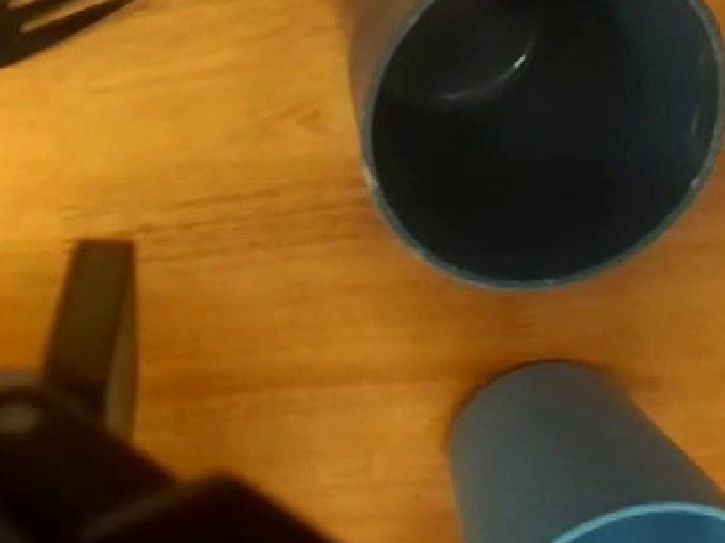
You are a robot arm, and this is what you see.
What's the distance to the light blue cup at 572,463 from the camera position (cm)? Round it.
34 cm
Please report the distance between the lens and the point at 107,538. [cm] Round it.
9 cm
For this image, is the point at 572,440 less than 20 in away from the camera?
Yes
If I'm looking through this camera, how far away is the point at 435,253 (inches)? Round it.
11 in
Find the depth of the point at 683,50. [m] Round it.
0.28 m
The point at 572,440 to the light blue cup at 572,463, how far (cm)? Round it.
1 cm
